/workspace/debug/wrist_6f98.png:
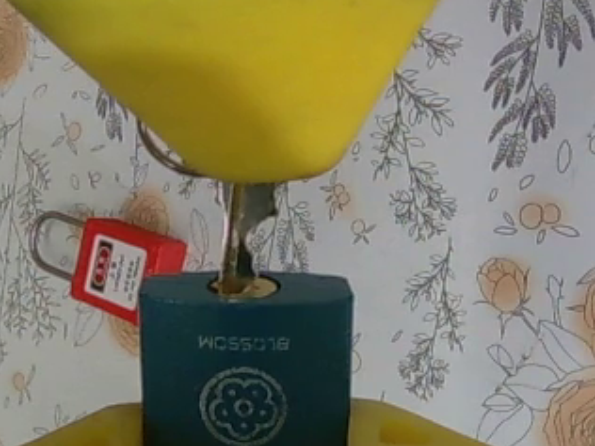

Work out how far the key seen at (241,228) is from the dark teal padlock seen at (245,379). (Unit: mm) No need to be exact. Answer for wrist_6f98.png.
17
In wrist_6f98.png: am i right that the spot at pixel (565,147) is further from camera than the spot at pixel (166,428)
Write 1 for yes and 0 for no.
1
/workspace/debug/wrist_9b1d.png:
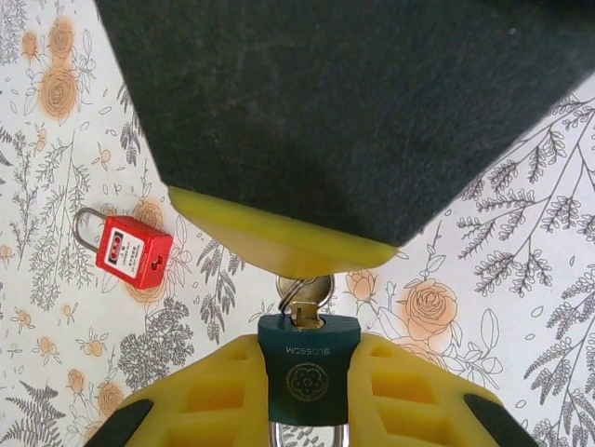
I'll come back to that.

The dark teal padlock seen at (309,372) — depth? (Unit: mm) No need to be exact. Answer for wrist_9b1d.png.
83
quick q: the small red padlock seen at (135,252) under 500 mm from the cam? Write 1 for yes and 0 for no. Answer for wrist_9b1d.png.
1
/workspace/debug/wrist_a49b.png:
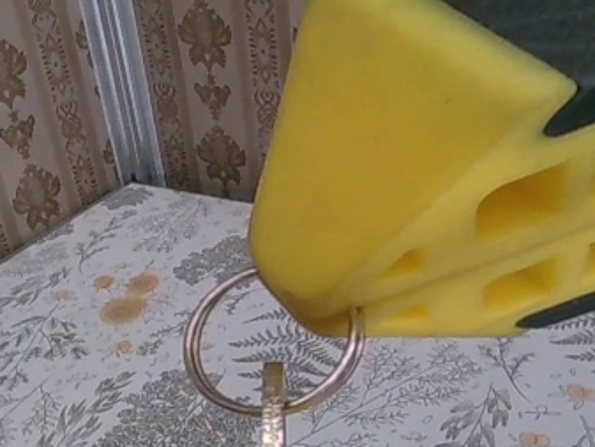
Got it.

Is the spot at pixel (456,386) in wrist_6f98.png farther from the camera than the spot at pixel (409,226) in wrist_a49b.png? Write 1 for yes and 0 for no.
1
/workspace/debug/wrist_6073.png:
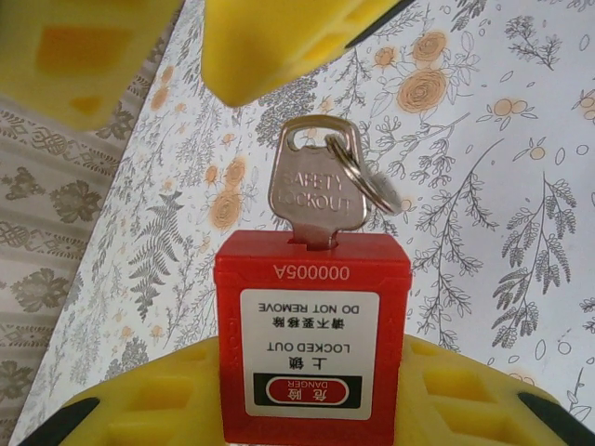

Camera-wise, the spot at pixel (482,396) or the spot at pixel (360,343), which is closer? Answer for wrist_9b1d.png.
spot at pixel (482,396)
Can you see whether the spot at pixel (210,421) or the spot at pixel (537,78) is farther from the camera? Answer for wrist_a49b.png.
spot at pixel (210,421)
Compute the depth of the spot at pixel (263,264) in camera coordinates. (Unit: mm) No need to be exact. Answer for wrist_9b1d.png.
73
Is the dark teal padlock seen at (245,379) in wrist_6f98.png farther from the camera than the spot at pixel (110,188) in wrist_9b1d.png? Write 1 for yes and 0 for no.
0
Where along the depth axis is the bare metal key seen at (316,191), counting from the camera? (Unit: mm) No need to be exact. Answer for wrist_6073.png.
70
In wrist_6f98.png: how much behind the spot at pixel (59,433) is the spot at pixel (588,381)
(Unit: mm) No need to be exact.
174
